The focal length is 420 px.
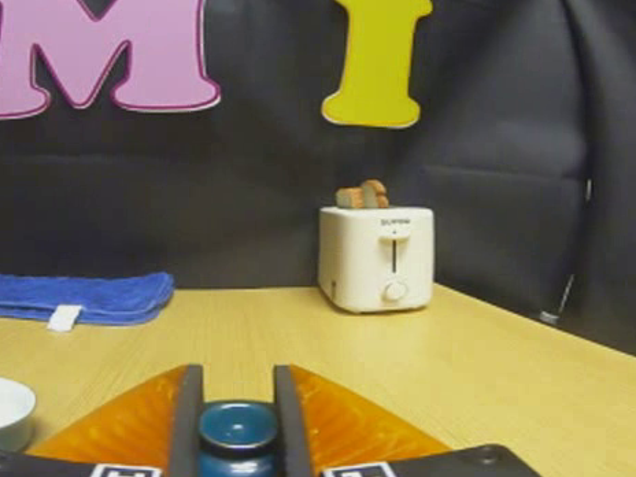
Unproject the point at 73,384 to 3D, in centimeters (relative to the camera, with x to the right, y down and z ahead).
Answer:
(-18.2, 13.2, 26.0)

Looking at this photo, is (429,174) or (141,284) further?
(429,174)

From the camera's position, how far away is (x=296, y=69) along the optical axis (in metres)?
0.547

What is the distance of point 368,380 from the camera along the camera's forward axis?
12.40 inches

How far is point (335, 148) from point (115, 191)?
328 millimetres

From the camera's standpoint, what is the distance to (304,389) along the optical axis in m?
0.126

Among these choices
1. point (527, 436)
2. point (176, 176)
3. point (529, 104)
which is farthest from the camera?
point (529, 104)

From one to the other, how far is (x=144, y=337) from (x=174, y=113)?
33.9cm

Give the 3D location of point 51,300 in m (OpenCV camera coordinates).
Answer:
(-0.329, 0.093, 0.437)

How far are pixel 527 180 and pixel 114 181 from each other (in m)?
0.668

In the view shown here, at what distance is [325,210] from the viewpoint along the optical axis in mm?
616

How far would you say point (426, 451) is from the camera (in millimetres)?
85

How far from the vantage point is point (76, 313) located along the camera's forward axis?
0.423 meters

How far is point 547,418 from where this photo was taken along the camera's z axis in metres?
0.222

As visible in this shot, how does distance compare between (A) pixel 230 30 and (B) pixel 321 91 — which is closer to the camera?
(A) pixel 230 30

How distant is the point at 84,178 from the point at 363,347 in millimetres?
445

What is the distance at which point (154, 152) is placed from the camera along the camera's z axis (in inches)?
20.89

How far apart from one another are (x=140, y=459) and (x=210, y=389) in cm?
22.7

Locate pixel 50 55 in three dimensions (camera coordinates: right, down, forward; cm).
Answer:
(-35.1, -29.0, 42.3)

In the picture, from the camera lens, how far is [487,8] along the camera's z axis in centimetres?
56.7

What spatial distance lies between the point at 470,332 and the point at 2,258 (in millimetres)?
670

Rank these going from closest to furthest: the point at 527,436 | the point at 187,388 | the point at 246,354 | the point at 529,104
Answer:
the point at 187,388, the point at 527,436, the point at 246,354, the point at 529,104
